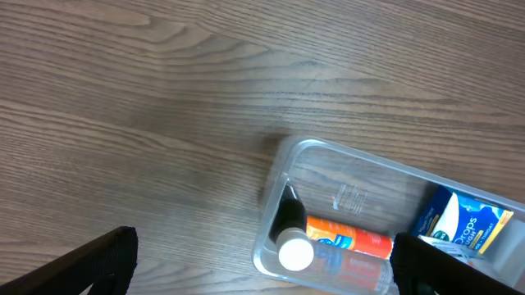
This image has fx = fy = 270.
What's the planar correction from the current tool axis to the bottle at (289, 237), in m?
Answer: right: 0.022 m; down: 0.093 m
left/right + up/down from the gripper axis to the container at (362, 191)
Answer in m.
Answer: right: 0.126 m; down: 0.127 m
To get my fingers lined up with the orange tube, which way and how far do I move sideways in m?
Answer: right: 0.080 m
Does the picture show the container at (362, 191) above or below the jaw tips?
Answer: above
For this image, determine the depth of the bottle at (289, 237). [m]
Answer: ~0.223 m
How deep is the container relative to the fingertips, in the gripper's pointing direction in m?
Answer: ~0.211 m
